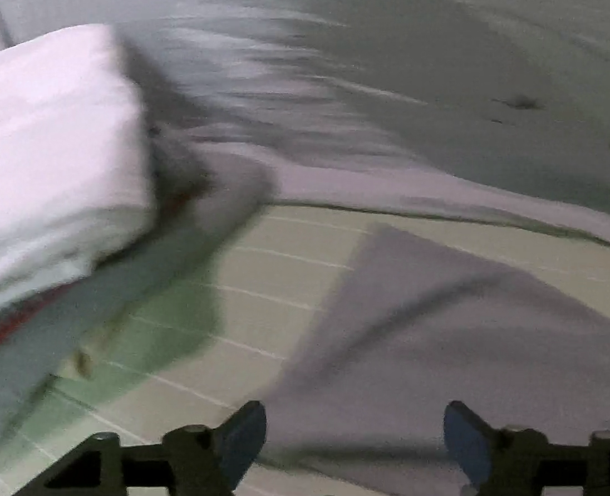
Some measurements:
Q1. grey garment visible? True or false?
A1. true

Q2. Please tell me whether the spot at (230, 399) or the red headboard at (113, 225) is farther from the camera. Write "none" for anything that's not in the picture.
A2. none

Q3. does the pale green gridded mat at (294, 269) sit further than 510 millimeters away from the lens
True or false? Write "none" for anything that's not in the picture.
A3. false

